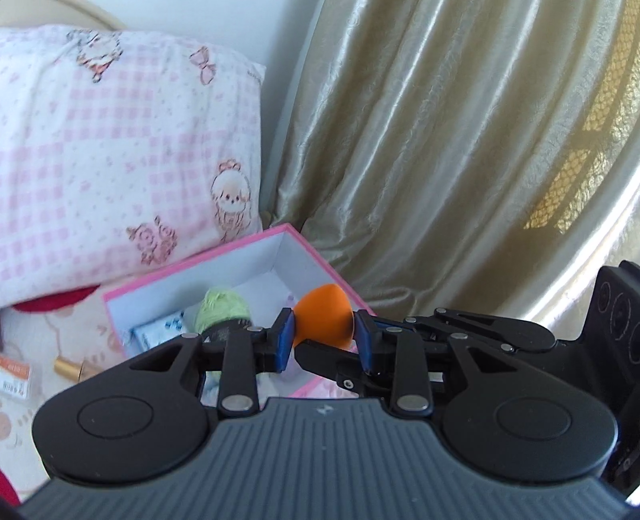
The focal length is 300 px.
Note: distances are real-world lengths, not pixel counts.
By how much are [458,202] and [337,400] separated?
1.883ft

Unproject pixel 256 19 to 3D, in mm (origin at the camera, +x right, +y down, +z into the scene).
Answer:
(-158, -544, 551)

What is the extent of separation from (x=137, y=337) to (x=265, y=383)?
188 mm

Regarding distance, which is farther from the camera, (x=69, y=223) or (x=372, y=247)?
(x=372, y=247)

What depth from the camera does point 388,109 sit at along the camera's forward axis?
534 millimetres

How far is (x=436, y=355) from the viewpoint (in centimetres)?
9.2

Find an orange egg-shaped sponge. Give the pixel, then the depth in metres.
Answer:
(324,314), 0.154 metres

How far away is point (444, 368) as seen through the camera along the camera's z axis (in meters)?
0.091

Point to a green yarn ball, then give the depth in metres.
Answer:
[224,310], 0.356 metres

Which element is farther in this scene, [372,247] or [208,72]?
[372,247]

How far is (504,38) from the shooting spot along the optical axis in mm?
363

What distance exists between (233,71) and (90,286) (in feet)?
1.466

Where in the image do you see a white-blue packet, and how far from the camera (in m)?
(160, 332), 0.349 m

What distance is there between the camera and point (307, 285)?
46.5cm

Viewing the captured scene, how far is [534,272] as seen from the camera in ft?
1.198

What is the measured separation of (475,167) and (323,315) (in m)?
0.493

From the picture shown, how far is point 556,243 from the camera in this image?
0.337 metres

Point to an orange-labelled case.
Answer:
[14,376]

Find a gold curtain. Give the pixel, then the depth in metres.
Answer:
[440,140], 0.539 metres

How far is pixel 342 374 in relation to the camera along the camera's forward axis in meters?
0.136

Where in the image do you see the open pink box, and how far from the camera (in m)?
[248, 244], 0.416 m

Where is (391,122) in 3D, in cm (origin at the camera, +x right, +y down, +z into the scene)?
(13.6, -24.7, 54.9)

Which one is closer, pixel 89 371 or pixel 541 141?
pixel 89 371
